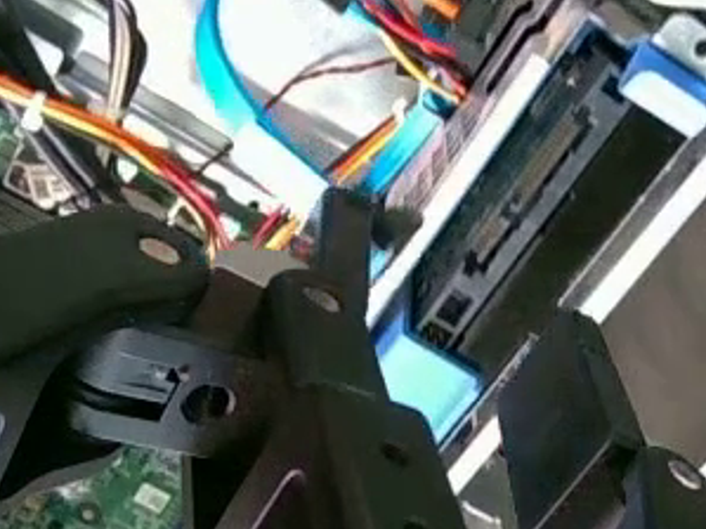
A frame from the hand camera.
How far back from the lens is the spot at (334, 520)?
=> 8.1 cm
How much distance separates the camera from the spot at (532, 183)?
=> 18.8 cm
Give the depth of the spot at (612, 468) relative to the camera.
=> 12.1 cm
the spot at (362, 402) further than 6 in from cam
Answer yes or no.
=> no
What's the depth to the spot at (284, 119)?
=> 34.4 cm
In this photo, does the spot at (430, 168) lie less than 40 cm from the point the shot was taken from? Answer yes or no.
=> yes
